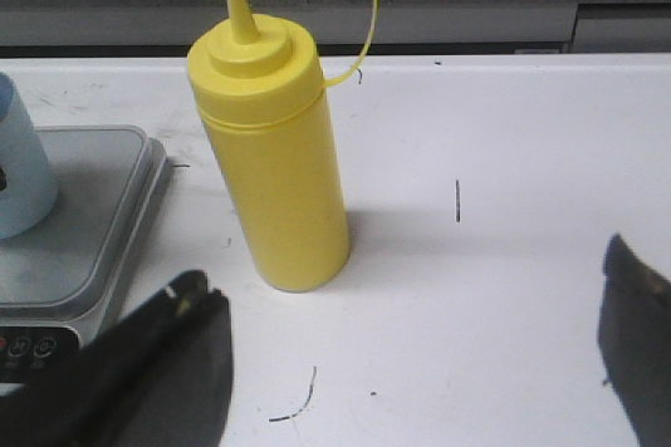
If this photo were mirrored left to right, would the part of the scale seen at column 65, row 269 end up on the left half?
no

Would the scale seen at column 65, row 269 mostly fit inside a crop of the image's right half?
no

Which sideways direction, right or left, would not bring the gripper nearer to the bottle seen at column 255, row 73 as the camera sees it?
right

